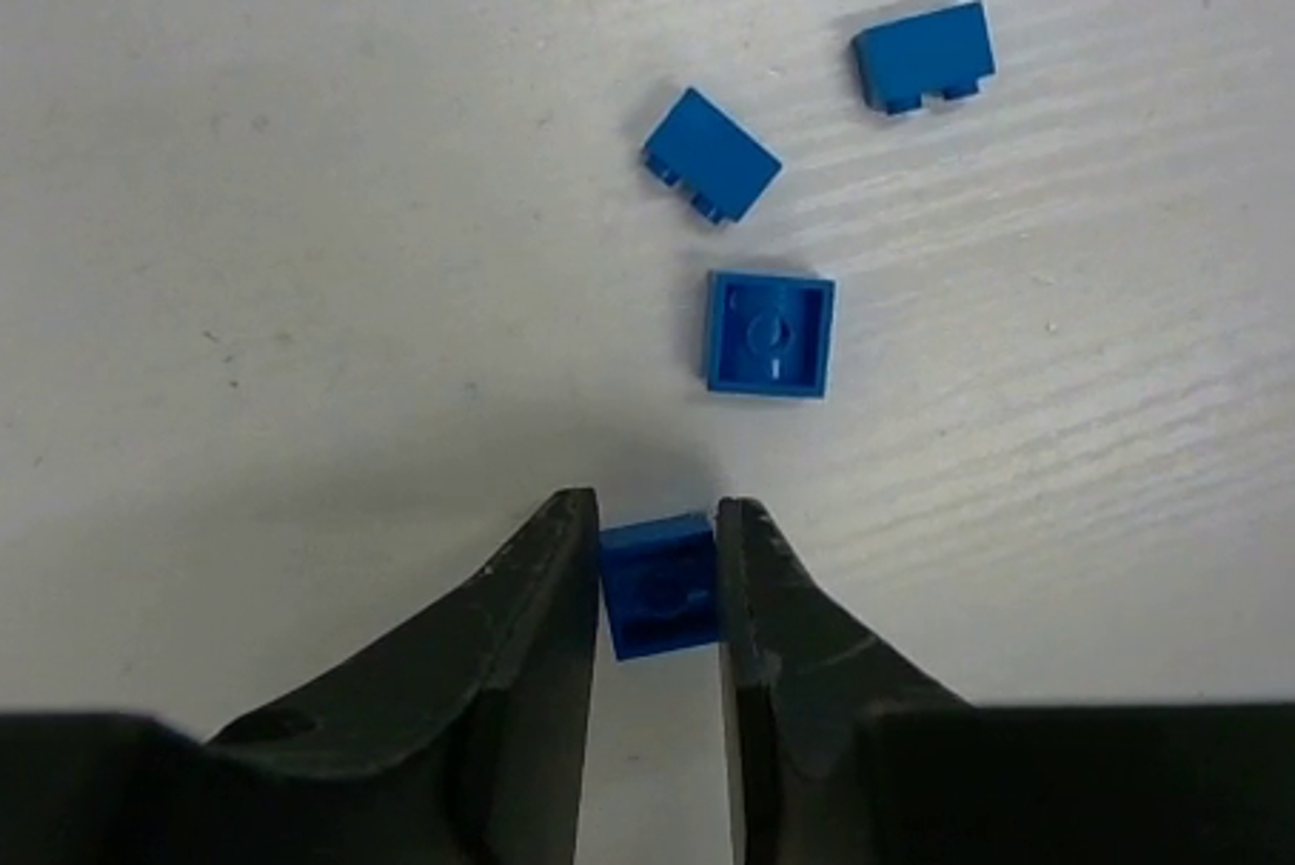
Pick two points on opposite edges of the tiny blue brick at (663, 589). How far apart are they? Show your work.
True size ≈ 1.7 cm
Edge pixels: (651, 523), (674, 650)
Size in the image = √((674 - 651)² + (650 - 523)²) = 129 px
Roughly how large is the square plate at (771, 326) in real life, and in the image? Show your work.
True size ≈ 1.7 cm
Edge pixels: (704, 330), (829, 340)
Size in the image = √((829 - 704)² + (340 - 330)²) = 125 px
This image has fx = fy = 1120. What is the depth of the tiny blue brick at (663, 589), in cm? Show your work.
Depth = focal length × true size / size in the image = 1120 × 1.7 / 129 = 14.8 cm
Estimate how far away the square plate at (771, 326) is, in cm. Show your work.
Depth = focal length × true size / size in the image = 1120 × 1.7 / 125 = 15.2 cm
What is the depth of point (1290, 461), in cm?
16.5
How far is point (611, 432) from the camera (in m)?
0.155
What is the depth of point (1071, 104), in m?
0.153
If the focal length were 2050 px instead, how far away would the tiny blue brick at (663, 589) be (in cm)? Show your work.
Depth = focal length × true size / size in the image = 2050 × 1.7 / 129 = 27.0 cm
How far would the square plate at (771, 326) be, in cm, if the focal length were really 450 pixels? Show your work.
Depth = focal length × true size / size in the image = 450 × 1.7 / 125 = 6.1 cm
